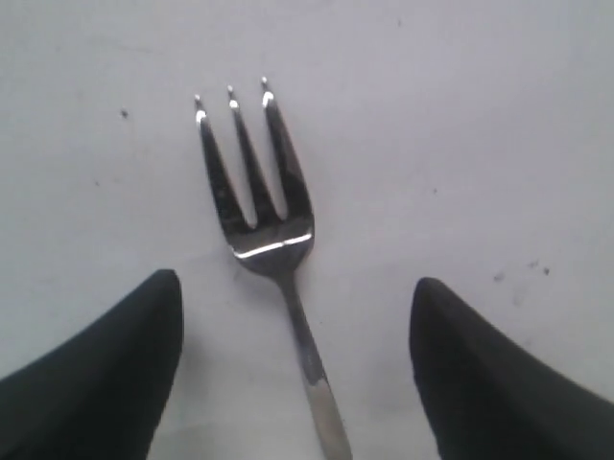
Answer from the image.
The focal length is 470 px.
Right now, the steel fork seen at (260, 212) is 3.5 cm from the gripper tips.
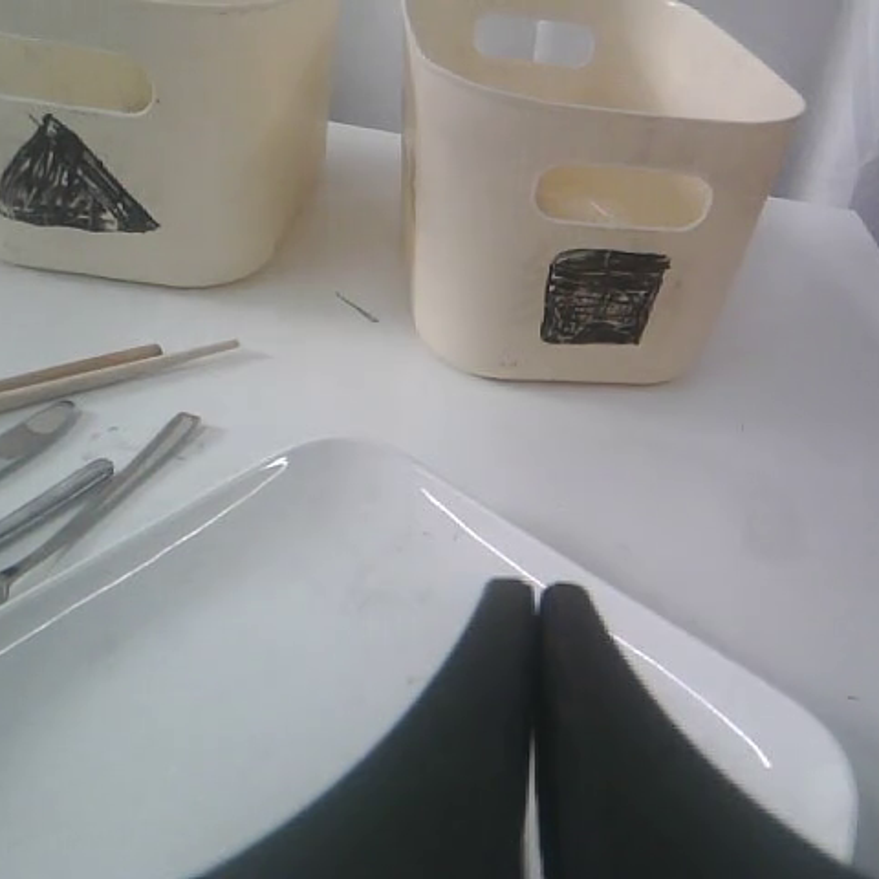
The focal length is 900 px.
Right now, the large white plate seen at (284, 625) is 19.8 cm from the gripper tips.
